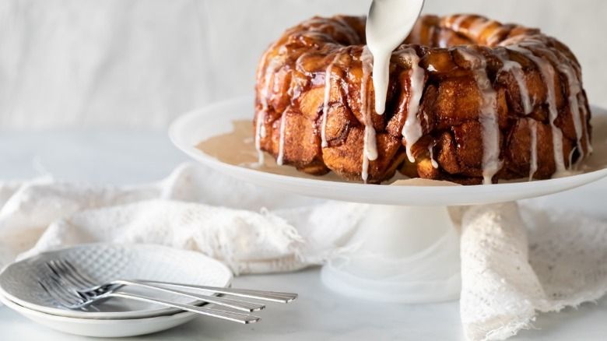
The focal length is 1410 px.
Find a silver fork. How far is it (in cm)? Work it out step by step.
Position in the image: (156, 285)
Edge pixels: (47, 264), (294, 299)
Span in pixels = √((294 − 47)² + (299 − 264)²) = 249 px
Real span ≈ 17.3 cm
Distance = focal length × real span / span in pixels = 1410 × 17.3 / 249 = 98.0 cm
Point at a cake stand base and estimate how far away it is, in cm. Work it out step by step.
Position in the image: (400, 256)
Edge pixels: (321, 272), (457, 245)
Span in pixels = √((457 − 321)² + (272 − 245)²) = 139 px
Real span ≈ 10.2 cm
Distance = focal length × real span / span in pixels = 1410 × 10.2 / 139 = 103.5 cm
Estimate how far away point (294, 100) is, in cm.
99.2
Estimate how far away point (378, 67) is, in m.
0.928
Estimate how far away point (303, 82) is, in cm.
98.2
